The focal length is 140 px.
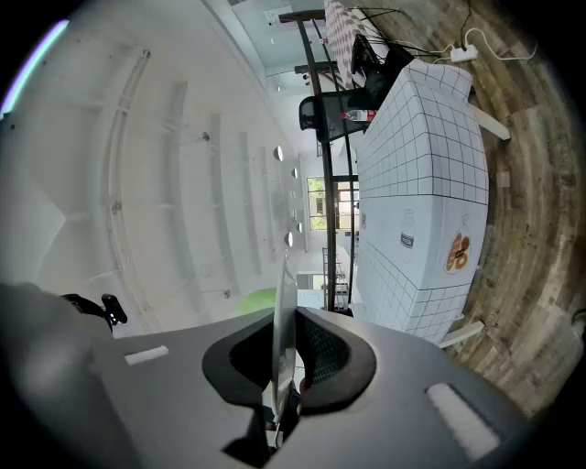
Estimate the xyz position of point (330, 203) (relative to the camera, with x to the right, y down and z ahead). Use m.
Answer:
(0.315, -0.304, 1.181)

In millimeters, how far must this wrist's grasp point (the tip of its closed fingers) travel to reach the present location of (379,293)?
795

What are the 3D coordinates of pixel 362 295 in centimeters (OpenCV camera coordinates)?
(54.1, 45.6, 99.7)

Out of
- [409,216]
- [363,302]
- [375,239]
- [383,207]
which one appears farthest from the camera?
[363,302]

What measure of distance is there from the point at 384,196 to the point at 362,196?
0.370 meters

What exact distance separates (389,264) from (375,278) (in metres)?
0.198

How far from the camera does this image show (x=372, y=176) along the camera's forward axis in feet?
2.382

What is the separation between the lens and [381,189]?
2.066 ft

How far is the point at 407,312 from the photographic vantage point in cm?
39.2

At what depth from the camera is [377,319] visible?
2.159 feet

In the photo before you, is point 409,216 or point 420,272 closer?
point 420,272

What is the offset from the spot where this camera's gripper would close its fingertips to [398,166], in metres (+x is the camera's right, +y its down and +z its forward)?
(0.421, -0.339, 0.330)

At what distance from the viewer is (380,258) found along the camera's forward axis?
0.692 m

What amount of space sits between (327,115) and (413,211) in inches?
39.39

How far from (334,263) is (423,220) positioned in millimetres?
995

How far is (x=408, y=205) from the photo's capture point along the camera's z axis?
41.2 centimetres

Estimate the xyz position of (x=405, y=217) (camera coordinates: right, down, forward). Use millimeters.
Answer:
(423, -79, 444)

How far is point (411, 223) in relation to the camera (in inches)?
15.91

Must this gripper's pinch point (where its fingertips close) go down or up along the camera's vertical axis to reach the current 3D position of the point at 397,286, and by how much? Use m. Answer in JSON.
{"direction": "down", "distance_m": 0.151}

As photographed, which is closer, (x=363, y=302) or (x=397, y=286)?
(x=397, y=286)

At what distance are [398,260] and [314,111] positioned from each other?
1206 millimetres

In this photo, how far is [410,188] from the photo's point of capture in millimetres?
387

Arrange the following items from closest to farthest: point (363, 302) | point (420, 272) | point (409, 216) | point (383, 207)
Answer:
point (420, 272), point (409, 216), point (383, 207), point (363, 302)

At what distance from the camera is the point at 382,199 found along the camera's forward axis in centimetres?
63.3

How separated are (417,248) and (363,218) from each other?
2.101ft

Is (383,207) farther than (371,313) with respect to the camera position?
No
